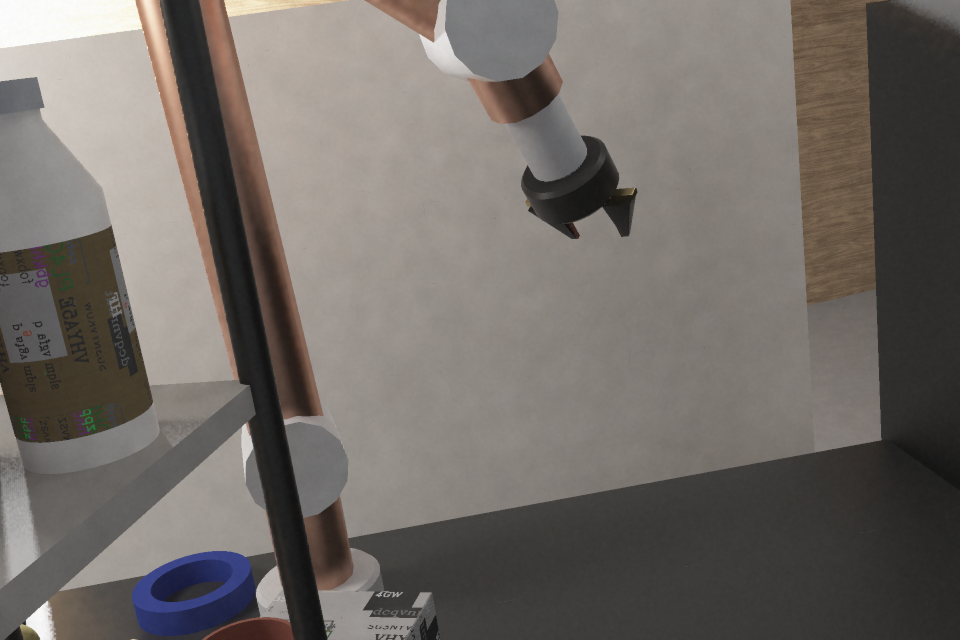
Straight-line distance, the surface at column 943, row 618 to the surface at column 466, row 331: 0.64 m.
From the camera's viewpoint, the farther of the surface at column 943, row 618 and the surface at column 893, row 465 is the surface at column 893, row 465.
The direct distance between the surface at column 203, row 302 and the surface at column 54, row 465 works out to 0.77 m.
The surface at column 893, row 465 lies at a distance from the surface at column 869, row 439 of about 1.71 m.
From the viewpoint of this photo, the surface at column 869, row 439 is 2.64 m away.
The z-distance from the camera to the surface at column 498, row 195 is 1.22 m.
